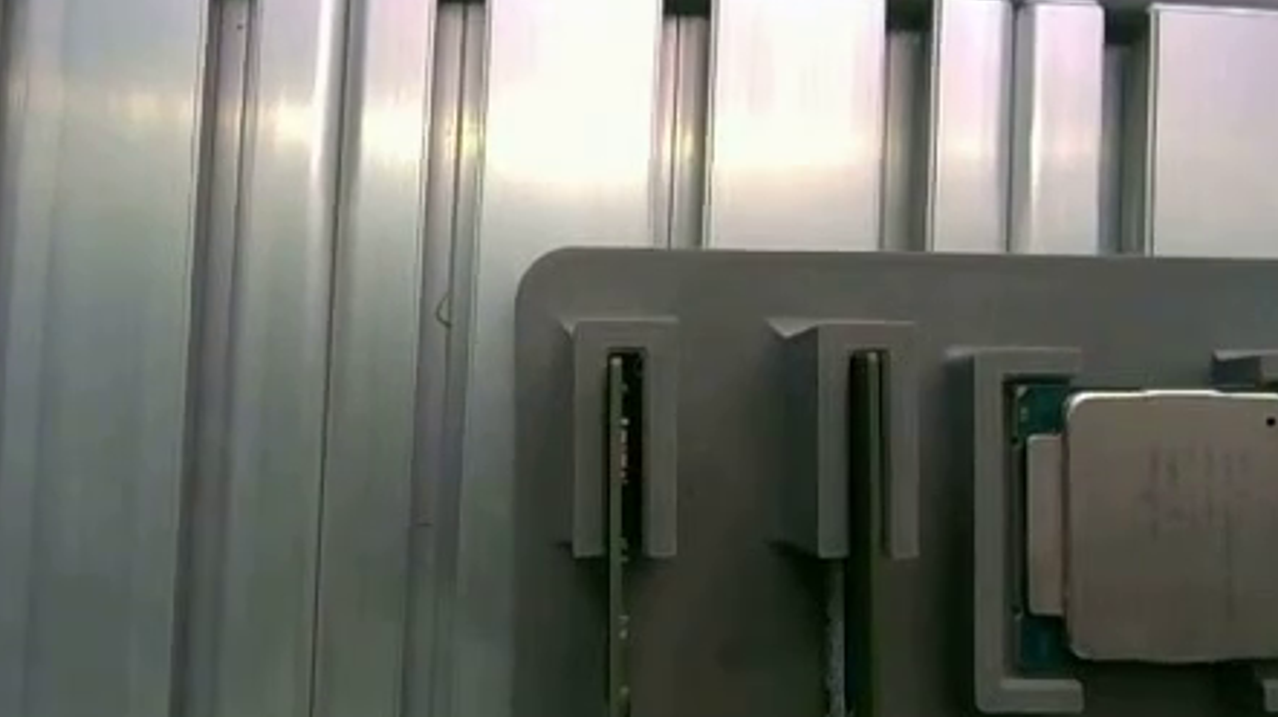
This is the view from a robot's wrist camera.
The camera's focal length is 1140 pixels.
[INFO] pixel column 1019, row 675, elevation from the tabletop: 1.7 cm
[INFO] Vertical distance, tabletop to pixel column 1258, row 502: 2.1 cm
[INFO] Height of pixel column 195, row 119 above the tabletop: 0.0 cm
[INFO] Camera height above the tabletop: 19.7 cm
